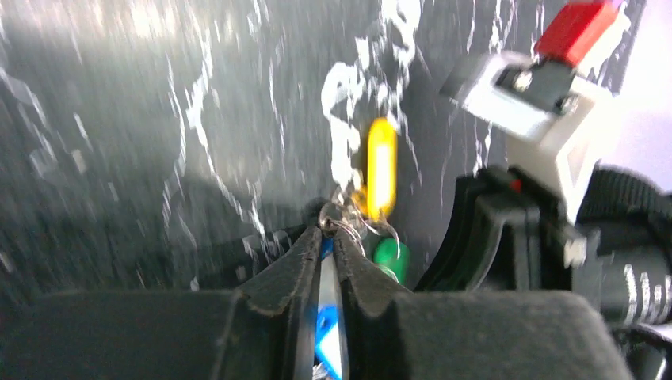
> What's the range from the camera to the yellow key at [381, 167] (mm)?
Close to 159 millimeters.
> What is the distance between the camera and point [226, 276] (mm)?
Around 127 millimeters.
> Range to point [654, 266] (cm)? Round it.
The camera is 13 centimeters from point [654, 266].
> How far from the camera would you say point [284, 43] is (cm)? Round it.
Maybe 12 centimeters.
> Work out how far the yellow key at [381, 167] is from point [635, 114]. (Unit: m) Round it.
Looks like 0.55 meters.
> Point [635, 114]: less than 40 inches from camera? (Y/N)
Y
